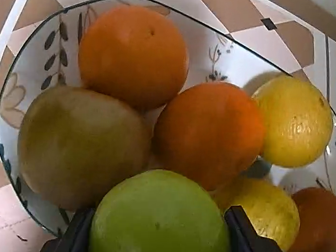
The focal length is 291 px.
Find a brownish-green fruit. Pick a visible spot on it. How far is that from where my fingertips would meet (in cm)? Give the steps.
Where the fingertips would meet: at (157, 210), depth ≈ 13.1 cm
Brownish-green fruit: at (80, 145), depth ≈ 11.6 cm
Ahead = object depth - fingertip depth = 11.6 - 13.1 = -1.5 cm
Right of the fingertips ≈ -3.1 cm
Down from the fingertips ≈ -3.1 cm
Total distance = sqrt(ahead^2 + right^2 + down^2) = sqrt((-1.5)^2 + (-3.1)^2 + (-3.1)^2) = 4.6 cm
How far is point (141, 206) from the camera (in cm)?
9.2
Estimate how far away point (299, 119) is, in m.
0.16
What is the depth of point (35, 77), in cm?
15.8
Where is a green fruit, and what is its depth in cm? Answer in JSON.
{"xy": [160, 248], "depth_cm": 8.6}
